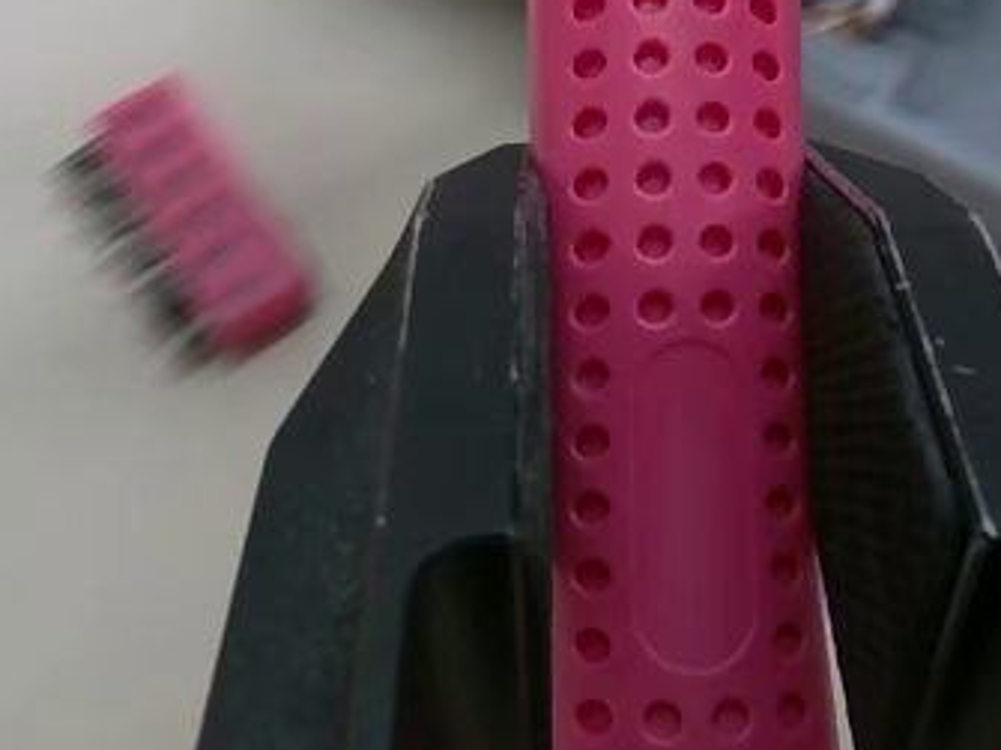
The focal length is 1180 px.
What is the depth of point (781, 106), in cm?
8.9
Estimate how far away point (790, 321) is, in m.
0.09
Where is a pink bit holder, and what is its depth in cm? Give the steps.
Location: (189, 213)
Edge pixels: (121, 271), (250, 185)
Span in the image = sqrt((250 - 121)^2 + (271 - 185)^2) = 155 px
Actual span ≈ 2.6 cm
Depth = focal length * actual span / span in the image = 1180 * 2.6 / 155 = 19.8 cm
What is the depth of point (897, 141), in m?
0.18
